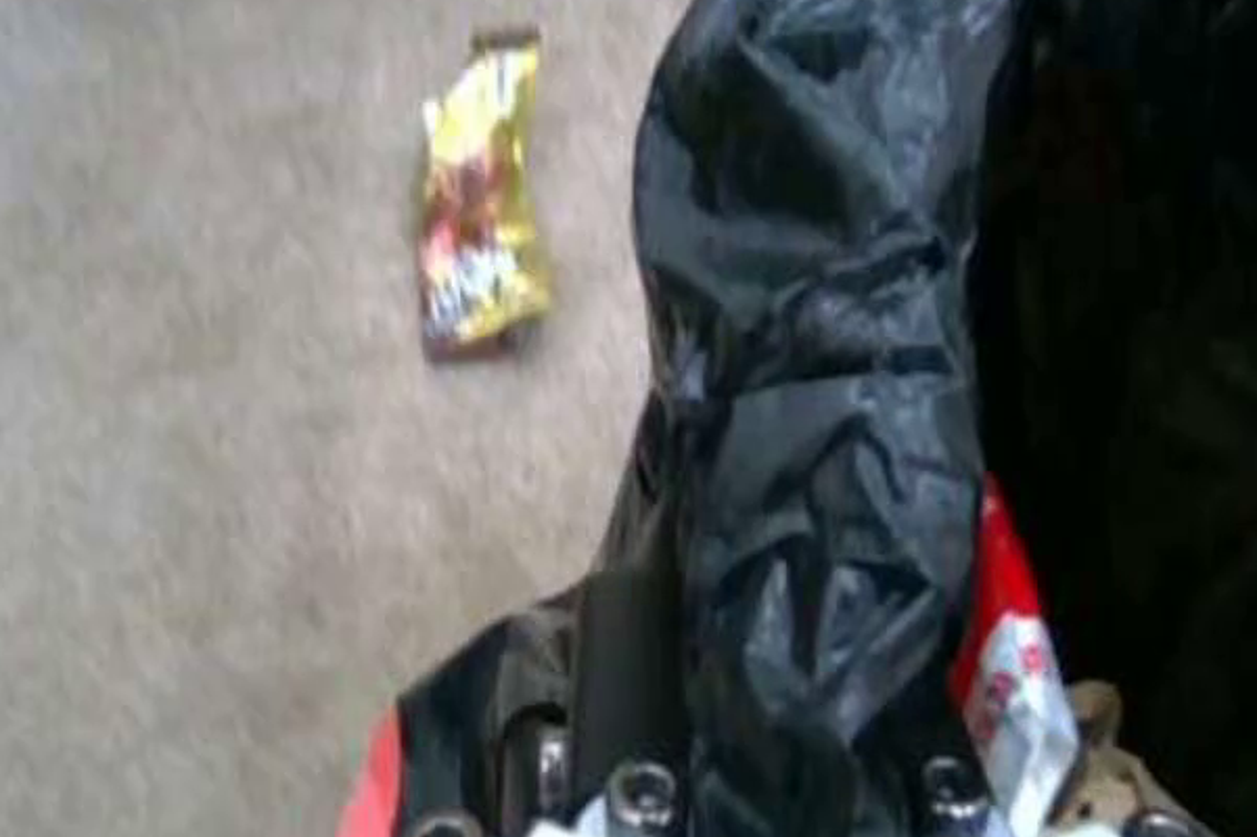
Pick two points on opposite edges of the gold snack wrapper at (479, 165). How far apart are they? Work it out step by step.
Real span ≈ 18.3 cm
Endpoints: (475, 39), (486, 349)
Span in the image = √((486 − 475)² + (349 − 39)²) = 310 px
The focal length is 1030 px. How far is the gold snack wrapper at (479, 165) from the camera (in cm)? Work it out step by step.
Distance from the camera = focal length × real span / span in the image = 1030 × 18.3 / 310 = 60.8 cm
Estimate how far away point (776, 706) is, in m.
0.096
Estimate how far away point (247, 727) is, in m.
0.448
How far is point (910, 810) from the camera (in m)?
0.097
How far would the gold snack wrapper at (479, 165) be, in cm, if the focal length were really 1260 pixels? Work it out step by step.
Distance from the camera = focal length × real span / span in the image = 1260 × 18.3 / 310 = 74.4 cm
